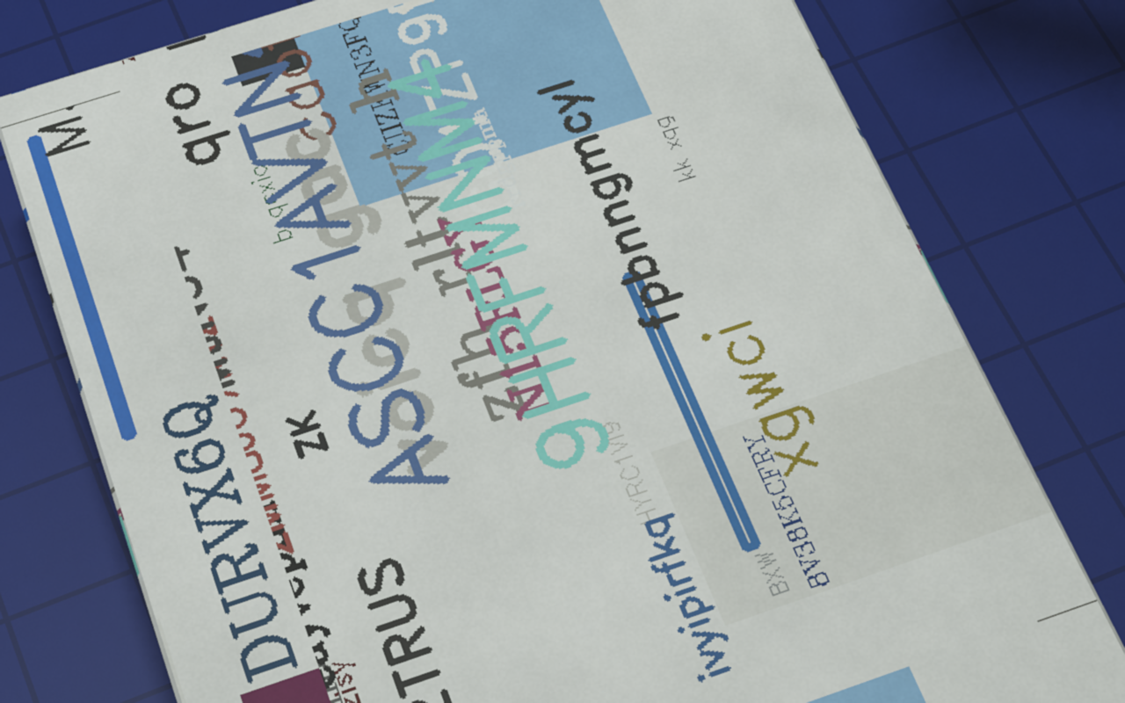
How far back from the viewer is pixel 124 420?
20.16 inches

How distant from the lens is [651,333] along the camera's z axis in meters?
0.52

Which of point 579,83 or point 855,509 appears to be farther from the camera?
point 579,83

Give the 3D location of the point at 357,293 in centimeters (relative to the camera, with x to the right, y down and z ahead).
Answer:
(-4.0, -1.1, 52.4)

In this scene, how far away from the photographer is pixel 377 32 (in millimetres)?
555

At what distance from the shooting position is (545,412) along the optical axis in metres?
0.51

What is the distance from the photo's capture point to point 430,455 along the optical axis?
506mm

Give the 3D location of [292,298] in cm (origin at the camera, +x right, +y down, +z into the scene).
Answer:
(-5.2, -1.0, 52.4)

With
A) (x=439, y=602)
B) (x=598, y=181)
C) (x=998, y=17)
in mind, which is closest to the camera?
(x=439, y=602)

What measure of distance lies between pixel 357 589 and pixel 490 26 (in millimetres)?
128

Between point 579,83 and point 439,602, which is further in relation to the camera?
point 579,83

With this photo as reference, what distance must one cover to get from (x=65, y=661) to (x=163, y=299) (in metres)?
0.07

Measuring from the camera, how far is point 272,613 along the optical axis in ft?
1.61

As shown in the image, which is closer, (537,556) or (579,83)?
(537,556)

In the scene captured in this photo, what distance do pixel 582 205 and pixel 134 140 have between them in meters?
0.09

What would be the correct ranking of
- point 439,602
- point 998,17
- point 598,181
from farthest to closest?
point 998,17, point 598,181, point 439,602

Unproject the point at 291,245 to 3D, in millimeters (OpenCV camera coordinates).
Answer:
(-53, -21, 530)

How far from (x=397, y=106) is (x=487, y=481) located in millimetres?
87

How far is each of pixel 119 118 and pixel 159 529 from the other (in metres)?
0.09

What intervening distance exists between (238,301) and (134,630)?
6.9 centimetres

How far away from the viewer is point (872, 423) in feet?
1.66

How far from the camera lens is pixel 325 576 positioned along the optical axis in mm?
495

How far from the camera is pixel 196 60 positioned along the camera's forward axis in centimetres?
55.3
